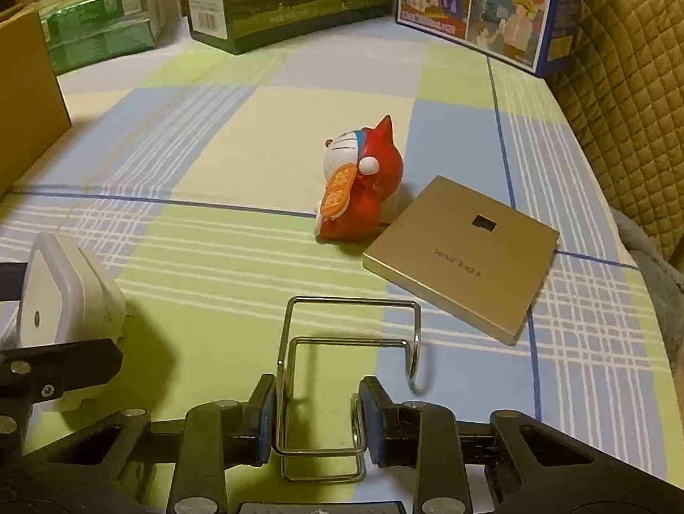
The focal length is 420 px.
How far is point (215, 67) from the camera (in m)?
0.41
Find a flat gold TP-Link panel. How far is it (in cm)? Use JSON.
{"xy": [462, 256], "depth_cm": 21.4}
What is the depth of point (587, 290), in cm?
20.7
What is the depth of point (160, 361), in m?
0.19
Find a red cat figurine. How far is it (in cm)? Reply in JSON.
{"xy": [354, 193], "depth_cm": 21.1}
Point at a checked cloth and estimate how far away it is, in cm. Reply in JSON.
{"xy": [219, 244], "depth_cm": 23.7}
